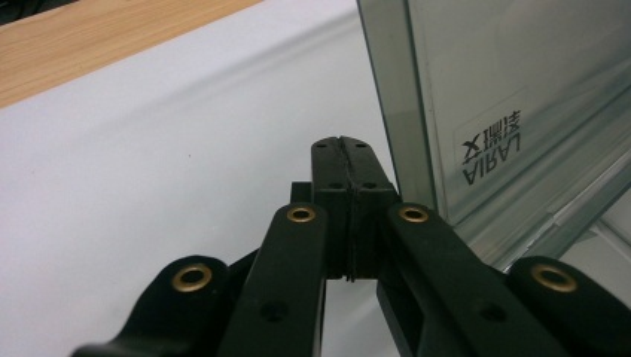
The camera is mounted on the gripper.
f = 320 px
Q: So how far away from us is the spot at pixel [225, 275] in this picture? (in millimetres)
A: around 61 mm
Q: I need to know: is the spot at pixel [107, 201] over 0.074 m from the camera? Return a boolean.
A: true
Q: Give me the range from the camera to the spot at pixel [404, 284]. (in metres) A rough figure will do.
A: around 0.07 m
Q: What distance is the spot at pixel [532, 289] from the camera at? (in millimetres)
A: around 57 mm
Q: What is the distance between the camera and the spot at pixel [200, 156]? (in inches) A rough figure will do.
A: around 6 in
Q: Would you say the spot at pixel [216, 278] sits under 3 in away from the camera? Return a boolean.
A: true
